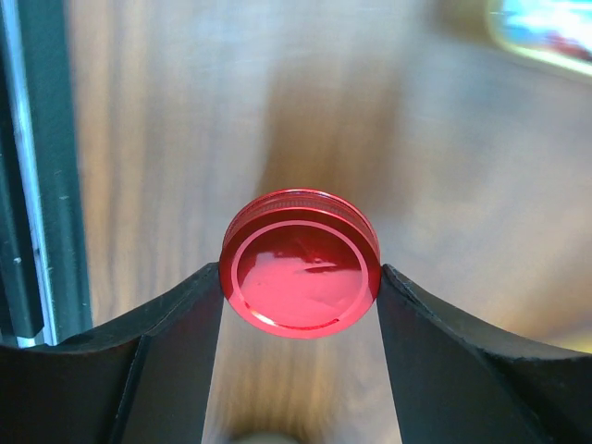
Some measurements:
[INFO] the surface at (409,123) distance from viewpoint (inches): 6.0
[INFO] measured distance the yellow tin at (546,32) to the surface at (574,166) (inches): 2.3
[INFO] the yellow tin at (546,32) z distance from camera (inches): 5.2
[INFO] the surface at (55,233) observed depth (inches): 8.1
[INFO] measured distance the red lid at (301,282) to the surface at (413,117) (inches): 3.2
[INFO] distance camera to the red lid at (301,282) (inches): 5.4
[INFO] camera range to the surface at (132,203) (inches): 7.0
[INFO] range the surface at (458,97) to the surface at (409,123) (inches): 0.8
